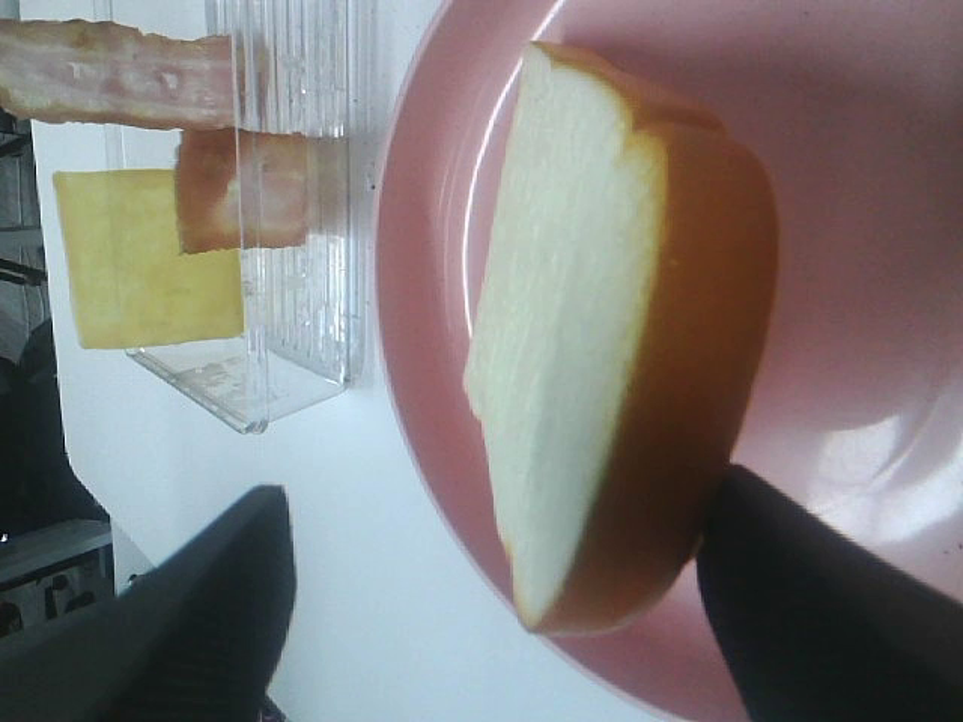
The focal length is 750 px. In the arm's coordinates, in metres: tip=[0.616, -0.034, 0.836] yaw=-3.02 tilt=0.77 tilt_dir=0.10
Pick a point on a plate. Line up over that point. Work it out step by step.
Plate: pixel (840, 91)
Going straight down, the gripper lands at: (751, 364)
Gap right in the image ≈ 0.010 m
Gap up in the image ≈ 0.064 m
Image right, in the arm's axes = (cos(yaw), sin(yaw)) = (cos(-3.02), sin(-3.02)) = (-0.993, -0.121)
Image up, in the arm's axes = (-sin(yaw), cos(yaw)) = (0.121, -0.993)
Move = gap right × image right + gap up × image up = 0.010 × (-0.993, -0.121) + 0.064 × (0.121, -0.993) = (-0.002, -0.065) m
New position = tip + move = (0.616, -0.034) + (-0.002, -0.065) = (0.614, -0.099) m
Distance to move = √((-0.002)² + (-0.065)²) = 0.065 m
Lined up already (within 0.02 m)? 0.065 ≥ 0.02, so no
